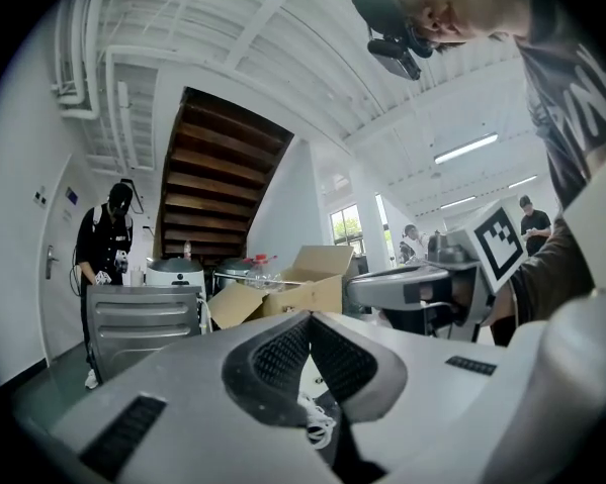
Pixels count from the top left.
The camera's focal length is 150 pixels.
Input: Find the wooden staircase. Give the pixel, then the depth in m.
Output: (222, 174), 1.65 m
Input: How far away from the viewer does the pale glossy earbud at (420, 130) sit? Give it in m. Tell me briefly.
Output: I can't find the pale glossy earbud in this picture.
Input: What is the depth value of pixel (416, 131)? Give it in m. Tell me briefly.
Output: About 1.64 m from the camera.
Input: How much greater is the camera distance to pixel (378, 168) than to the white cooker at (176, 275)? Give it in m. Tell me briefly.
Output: 1.48 m more distance.
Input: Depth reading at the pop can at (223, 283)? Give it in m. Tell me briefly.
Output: I can't answer that: there isn't a pop can in the photo.
